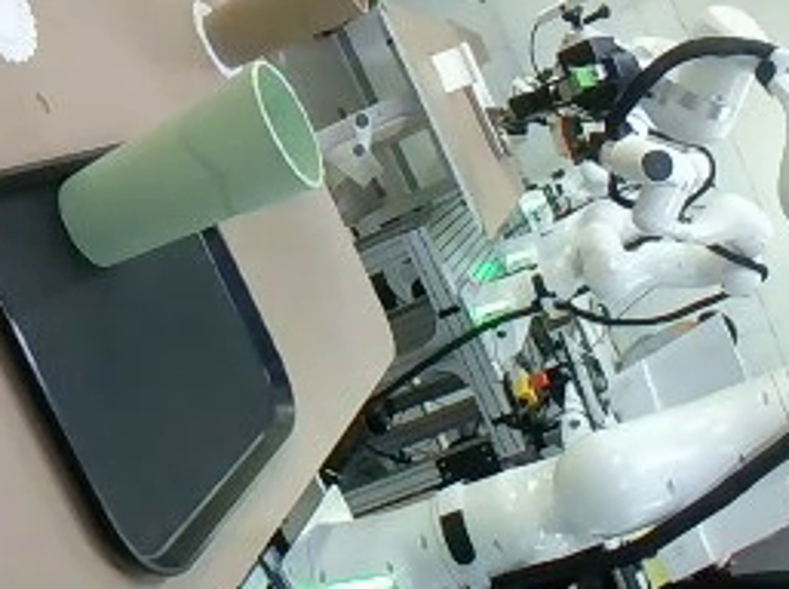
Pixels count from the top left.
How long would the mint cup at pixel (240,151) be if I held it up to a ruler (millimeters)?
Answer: approximately 170 millimeters
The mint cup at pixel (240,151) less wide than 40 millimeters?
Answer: no
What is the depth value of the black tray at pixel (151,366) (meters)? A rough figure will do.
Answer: approximately 0.74 meters
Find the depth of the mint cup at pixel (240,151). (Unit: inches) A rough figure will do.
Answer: approximately 25 inches
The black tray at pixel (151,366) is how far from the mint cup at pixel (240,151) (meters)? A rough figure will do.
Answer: approximately 0.17 meters
